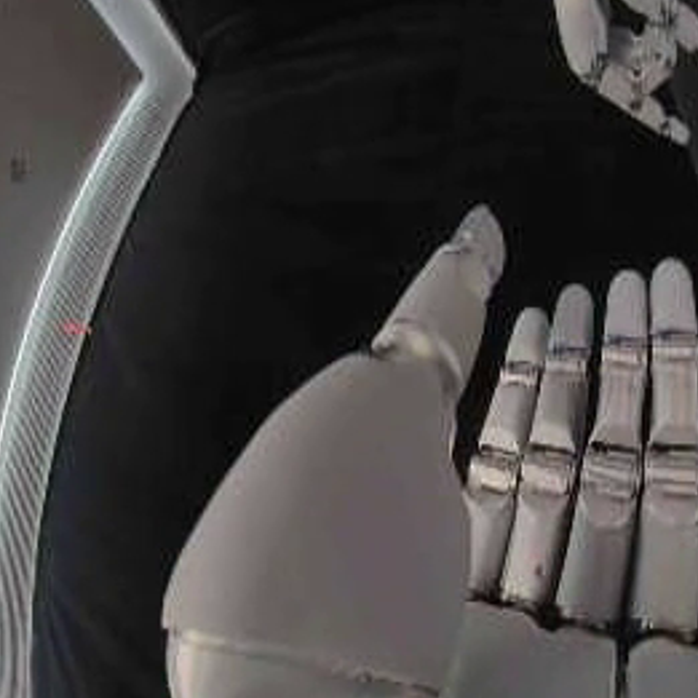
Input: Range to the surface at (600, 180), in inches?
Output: Roughly 25.4 in
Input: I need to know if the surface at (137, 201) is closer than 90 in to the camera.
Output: Yep
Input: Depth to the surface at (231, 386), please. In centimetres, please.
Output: Roughly 78.7 cm
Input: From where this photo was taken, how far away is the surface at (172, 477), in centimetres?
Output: Roughly 76.5 cm
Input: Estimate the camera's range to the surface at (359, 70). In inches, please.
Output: Roughly 42.5 in
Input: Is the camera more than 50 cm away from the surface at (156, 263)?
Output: Yep
